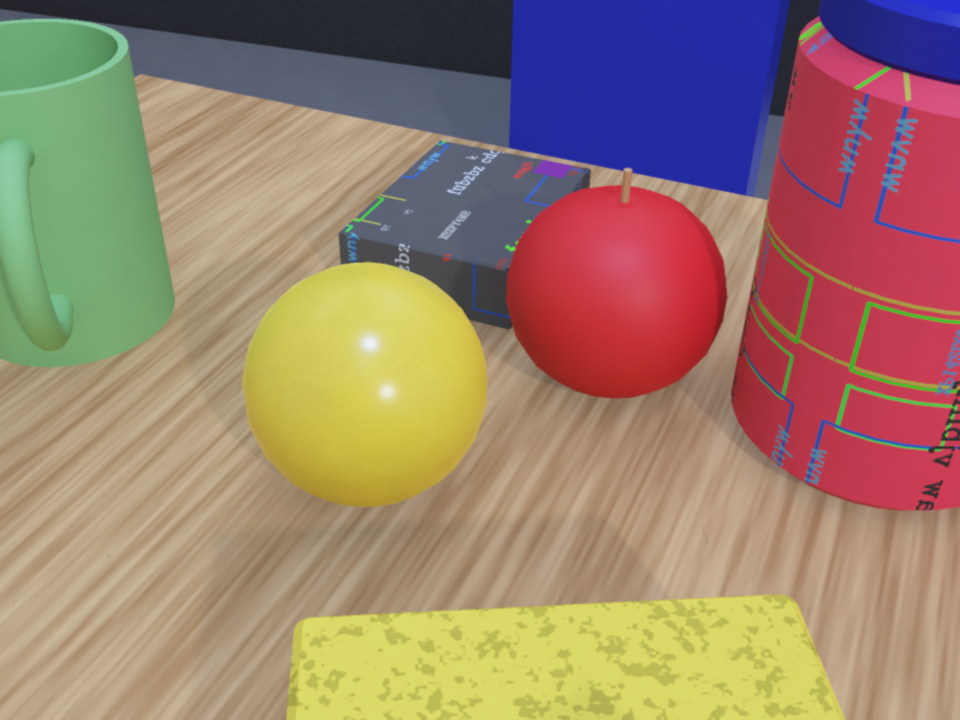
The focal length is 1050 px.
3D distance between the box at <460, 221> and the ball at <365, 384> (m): 0.141
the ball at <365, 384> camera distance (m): 0.256
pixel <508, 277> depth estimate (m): 0.329
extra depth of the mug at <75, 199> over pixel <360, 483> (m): 0.054
